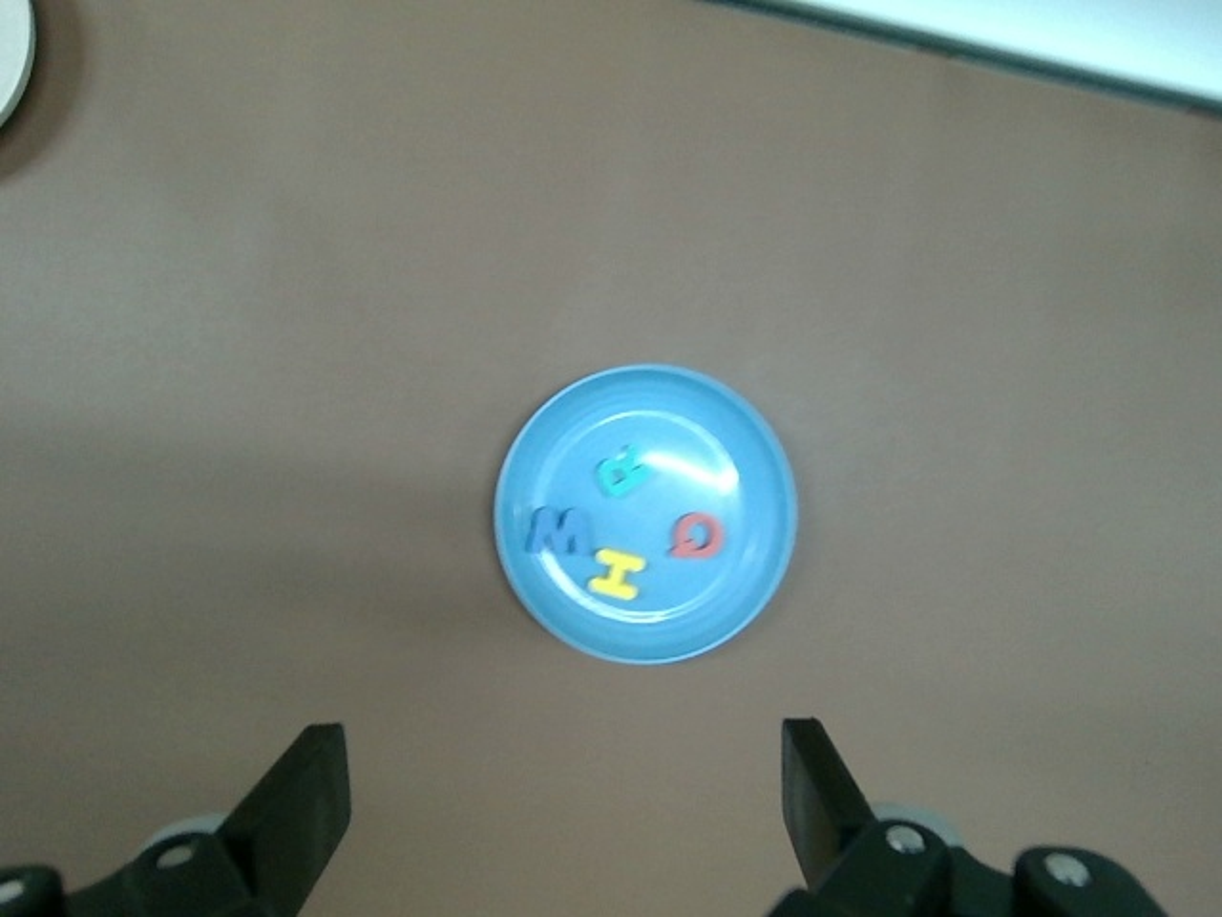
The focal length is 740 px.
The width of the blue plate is 197 millimetres.
